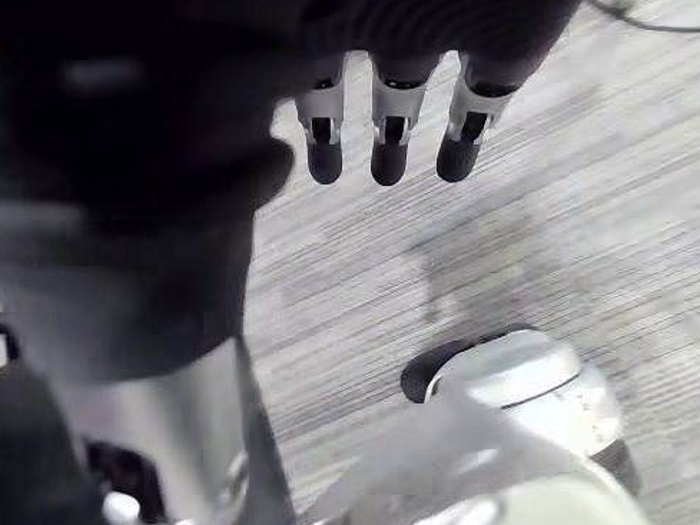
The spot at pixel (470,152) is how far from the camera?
18.8 cm
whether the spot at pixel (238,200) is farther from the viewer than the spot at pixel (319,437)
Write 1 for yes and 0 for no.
0
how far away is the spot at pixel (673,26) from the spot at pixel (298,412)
74.2 cm
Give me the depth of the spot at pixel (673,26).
59.7 cm
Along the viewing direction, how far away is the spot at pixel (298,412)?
63.7 cm
